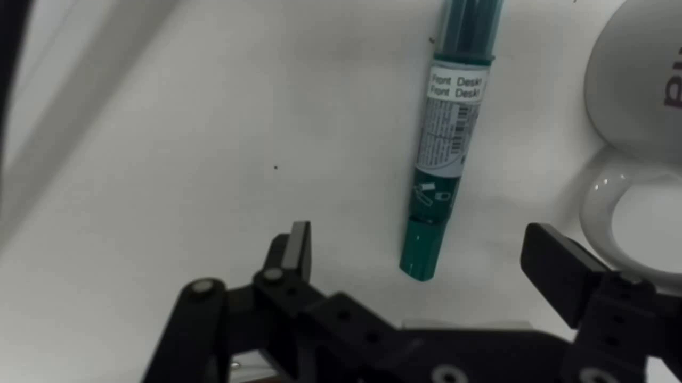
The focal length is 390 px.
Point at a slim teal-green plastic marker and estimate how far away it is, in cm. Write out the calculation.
Position in the image: (446, 139)
Opposite edges: (419, 133), (470, 142)
Size in pixels = √((470 − 419)² + (142 − 133)²) = 52 px
True size ≈ 2.2 cm
Depth = focal length × true size / size in pixels = 390 × 2.2 / 52 = 16.5 cm
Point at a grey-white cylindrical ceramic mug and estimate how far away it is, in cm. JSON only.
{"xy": [639, 96], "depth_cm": 14.4}
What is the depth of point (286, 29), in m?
0.17
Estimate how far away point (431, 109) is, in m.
0.17
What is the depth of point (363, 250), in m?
0.21
